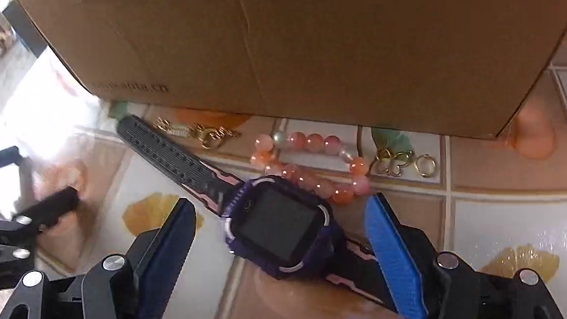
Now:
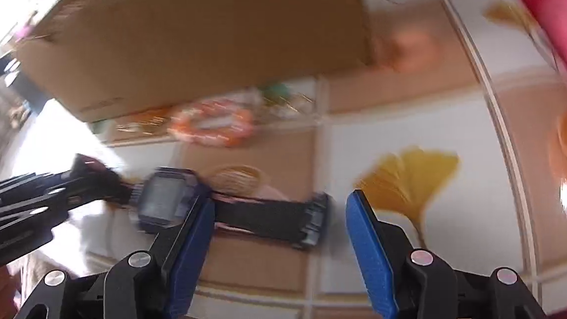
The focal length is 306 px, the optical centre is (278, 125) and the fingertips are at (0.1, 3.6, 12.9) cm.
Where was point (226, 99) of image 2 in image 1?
[330, 135]
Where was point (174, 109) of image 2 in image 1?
[245, 122]
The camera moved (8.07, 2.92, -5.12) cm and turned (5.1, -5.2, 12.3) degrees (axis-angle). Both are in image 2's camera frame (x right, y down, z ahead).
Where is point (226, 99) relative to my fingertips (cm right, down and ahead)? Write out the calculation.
In image 1: (330, 135)
Lens distortion: small
Corrected for the turn = (330, 135) rotated by (-5.1, 5.2, -12.3) degrees = (363, 148)
Shift in x = 363 - 226 = 137 px
Pixels from centre = 363 - 278 = 85 px
Depth = (focal length × move right - pixels from centre × move ahead) / shift = (306 × 8.07 - 85 × (-5.12)) / 137 = (2469.42 - (-435.2)) / 137 = 2904.62 / 137 = 21.2 cm
Right of the camera = (x - centre x) × depth / focal length = (226 - 278) × 21.2 / 306 = -3.6 cm
Down from the camera = (y - centre y) × depth / focal length = (99 - 125) × 21.2 / 306 = -1.8 cm
From the fingertips = (right, down, depth) - fingertips = (-3.6, -1.8, 21.2) - (0.1, 3.6, 12.9) = (-3.7, -5.4, 8.3) cm
Between the fingers? no
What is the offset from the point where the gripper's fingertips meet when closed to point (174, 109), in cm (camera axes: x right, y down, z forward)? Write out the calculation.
In image 1: (245, 122)
Lens distortion: small
Corrected for the turn = (245, 122) rotated by (-5.1, 5.2, -12.3) degrees = (276, 153)
Shift in x = 276 - 174 = 102 px
Pixels from centre = 276 - 278 = -2 px
Depth = (focal length × move right - pixels from centre × move ahead) / shift = (306 × 8.07 - (-2) × (-5.12)) / 102 = (2469.42 - 10.24) / 102 = 2459.18 / 102 = 24.1 cm
Right of the camera ≈ -8.5 cm
Down from the camera ≈ -1.3 cm
From the fingertips = (right, down, depth) - fingertips = (-8.5, -1.3, 24.1) - (0.1, 3.6, 12.9) = (-8.6, -4.9, 11.2) cm
Between the fingers? no
